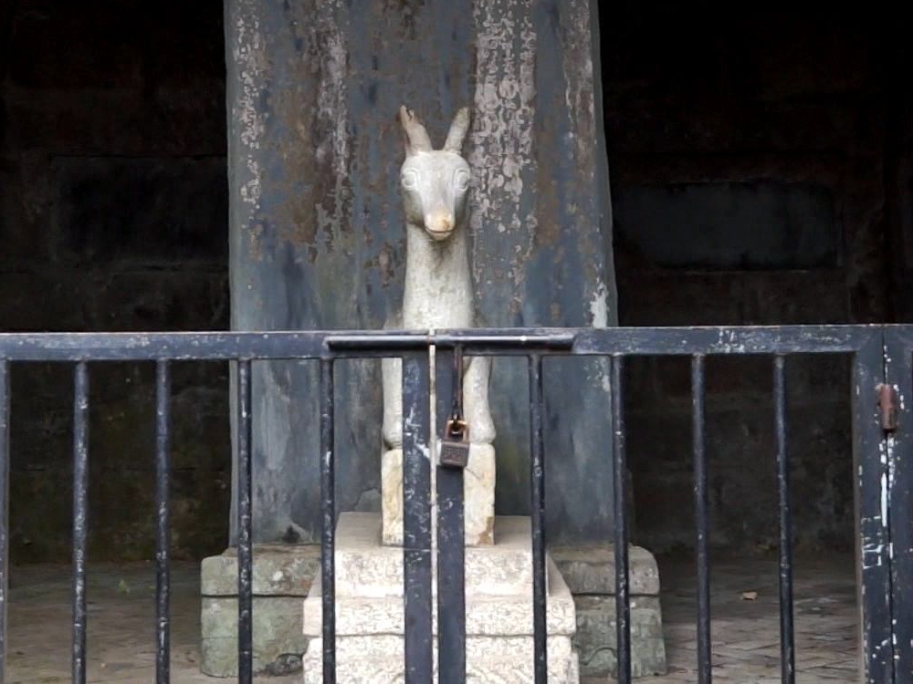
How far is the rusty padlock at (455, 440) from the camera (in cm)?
258.6
